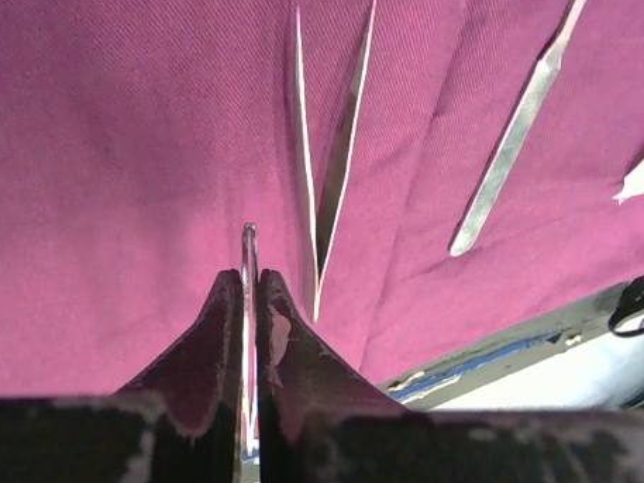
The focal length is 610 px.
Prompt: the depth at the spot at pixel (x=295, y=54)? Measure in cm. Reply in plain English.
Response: The depth of the spot at pixel (x=295, y=54) is 12.9 cm.

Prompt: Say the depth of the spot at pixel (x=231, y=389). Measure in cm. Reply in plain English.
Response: The distance from the camera to the spot at pixel (x=231, y=389) is 8.1 cm.

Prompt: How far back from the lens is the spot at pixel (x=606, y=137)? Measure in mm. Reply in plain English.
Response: Seen from the camera, the spot at pixel (x=606, y=137) lies at a depth of 224 mm.

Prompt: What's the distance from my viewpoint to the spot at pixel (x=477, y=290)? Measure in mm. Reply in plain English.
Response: Along the camera's viewing axis, the spot at pixel (x=477, y=290) is 289 mm out.

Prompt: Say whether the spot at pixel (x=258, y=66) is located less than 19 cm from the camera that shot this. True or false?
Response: True.

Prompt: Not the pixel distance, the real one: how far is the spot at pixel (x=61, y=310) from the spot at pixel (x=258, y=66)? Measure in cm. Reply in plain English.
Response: A string stretched from the spot at pixel (x=61, y=310) to the spot at pixel (x=258, y=66) would measure 9.0 cm.

